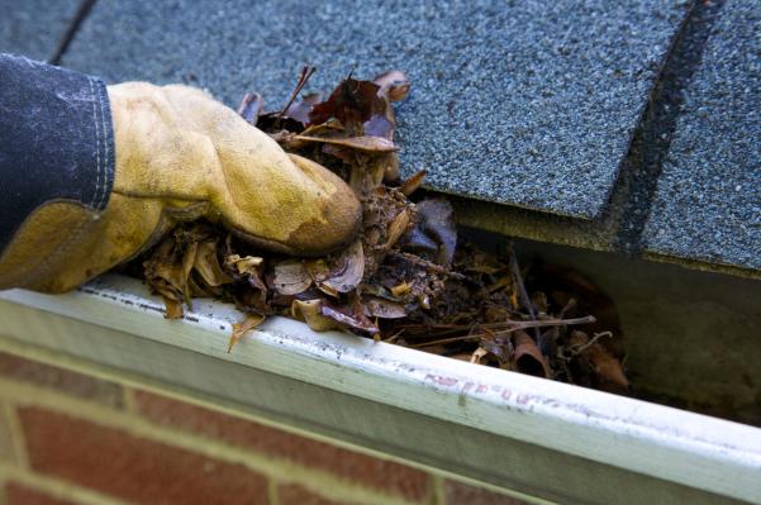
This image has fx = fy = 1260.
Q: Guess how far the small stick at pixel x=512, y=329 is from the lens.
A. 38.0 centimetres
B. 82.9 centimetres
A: B
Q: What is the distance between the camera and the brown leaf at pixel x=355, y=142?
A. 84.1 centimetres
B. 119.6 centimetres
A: A
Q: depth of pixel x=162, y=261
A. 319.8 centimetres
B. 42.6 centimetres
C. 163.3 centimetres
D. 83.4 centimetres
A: D
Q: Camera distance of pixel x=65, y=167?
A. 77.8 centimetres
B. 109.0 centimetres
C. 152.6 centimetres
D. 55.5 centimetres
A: A
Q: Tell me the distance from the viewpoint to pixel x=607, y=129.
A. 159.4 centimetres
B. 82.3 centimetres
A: B
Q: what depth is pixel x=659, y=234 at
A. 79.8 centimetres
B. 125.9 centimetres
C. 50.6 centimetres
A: A
